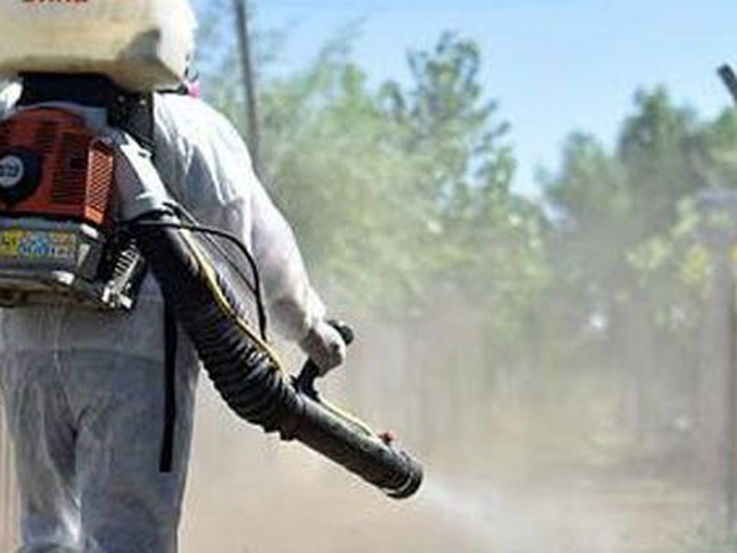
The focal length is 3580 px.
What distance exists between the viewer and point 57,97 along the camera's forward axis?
350 inches

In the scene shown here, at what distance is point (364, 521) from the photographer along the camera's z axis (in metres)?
26.3

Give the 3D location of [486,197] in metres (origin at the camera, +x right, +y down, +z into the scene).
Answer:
(2.39, -1.60, 72.44)

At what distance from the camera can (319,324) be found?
9536 mm

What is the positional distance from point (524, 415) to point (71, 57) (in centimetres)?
6446

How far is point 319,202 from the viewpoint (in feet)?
123

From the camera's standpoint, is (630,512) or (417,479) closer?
(417,479)

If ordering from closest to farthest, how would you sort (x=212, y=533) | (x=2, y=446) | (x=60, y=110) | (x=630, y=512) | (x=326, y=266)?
1. (x=60, y=110)
2. (x=2, y=446)
3. (x=212, y=533)
4. (x=630, y=512)
5. (x=326, y=266)

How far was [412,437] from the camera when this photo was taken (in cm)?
4981

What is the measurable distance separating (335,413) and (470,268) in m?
62.7

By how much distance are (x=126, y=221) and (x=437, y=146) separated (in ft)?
187

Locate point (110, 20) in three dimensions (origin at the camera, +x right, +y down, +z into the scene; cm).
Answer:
(-62, -62, 869)

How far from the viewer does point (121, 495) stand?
28.6ft

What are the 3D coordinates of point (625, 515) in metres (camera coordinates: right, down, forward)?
(2.10, 1.96, 29.22)

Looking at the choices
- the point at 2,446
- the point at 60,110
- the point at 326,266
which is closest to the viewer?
the point at 60,110

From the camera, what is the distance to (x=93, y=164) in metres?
8.38

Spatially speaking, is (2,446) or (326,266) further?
(326,266)

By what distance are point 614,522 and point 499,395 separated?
153 feet

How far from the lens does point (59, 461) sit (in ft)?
29.8

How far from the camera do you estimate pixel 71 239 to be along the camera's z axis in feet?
27.0

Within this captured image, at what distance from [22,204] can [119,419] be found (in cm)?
67

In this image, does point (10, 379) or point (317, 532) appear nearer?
point (10, 379)

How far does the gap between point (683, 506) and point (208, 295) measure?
23.3m
